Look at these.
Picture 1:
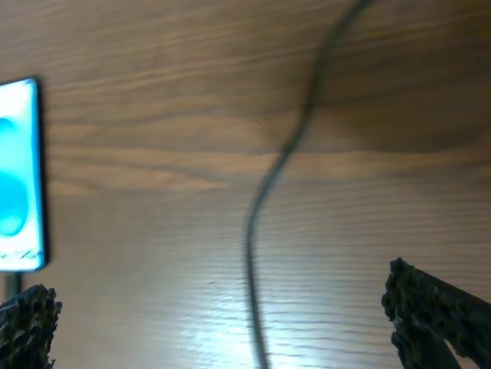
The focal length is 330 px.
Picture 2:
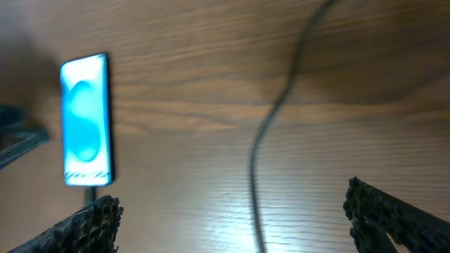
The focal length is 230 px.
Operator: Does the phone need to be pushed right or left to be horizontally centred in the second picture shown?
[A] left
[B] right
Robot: B
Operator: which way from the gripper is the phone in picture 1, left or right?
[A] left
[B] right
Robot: A
